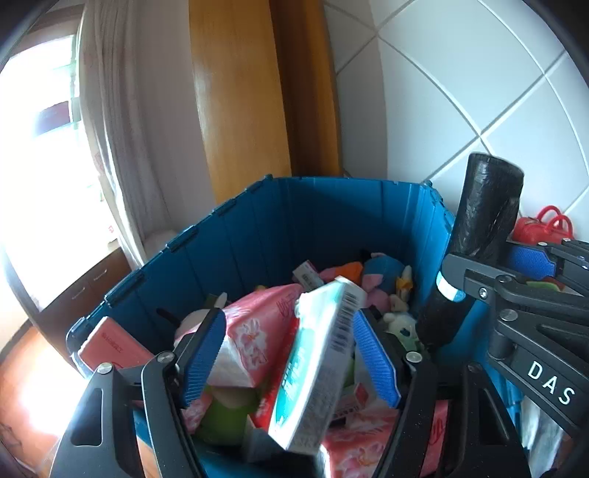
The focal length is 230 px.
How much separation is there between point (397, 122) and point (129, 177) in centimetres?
114.2

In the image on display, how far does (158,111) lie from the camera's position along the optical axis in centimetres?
85.8

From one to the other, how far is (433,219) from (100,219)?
1.556 metres

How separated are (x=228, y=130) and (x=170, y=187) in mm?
693

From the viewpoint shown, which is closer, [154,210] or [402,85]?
[402,85]

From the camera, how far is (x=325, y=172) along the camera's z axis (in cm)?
59.1

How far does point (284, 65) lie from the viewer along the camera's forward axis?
446mm

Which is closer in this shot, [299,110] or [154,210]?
[299,110]

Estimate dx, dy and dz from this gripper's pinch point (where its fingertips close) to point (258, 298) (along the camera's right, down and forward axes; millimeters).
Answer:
(-28, 7, 71)

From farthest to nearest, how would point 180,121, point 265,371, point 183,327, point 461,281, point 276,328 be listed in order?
point 180,121
point 183,327
point 276,328
point 265,371
point 461,281

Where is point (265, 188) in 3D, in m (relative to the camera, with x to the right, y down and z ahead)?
(-0.059, -0.148, 0.520)

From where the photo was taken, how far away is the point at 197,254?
332mm

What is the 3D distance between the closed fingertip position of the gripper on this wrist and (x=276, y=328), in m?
0.057

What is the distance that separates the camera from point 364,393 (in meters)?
0.141

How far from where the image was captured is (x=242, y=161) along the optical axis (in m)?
0.630

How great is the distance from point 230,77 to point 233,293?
22.71 inches

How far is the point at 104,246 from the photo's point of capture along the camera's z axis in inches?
40.59

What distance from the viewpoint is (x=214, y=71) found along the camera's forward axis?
488 mm

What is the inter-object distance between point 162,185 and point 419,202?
124.4 cm

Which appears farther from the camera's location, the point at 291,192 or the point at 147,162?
the point at 147,162

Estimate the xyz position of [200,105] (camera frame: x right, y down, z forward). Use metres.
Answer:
(-0.283, -0.459, 0.570)

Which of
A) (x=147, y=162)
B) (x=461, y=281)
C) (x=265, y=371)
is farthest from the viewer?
(x=147, y=162)

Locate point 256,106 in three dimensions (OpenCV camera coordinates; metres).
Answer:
(-0.092, -0.387, 0.516)

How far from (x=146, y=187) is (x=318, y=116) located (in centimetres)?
98.4

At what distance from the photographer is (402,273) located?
1.425 ft

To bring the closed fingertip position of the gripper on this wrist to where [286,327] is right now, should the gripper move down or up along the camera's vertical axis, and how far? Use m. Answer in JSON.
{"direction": "down", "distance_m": 0.031}

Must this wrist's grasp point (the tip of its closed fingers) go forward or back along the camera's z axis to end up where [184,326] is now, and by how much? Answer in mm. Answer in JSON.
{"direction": "forward", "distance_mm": 95}
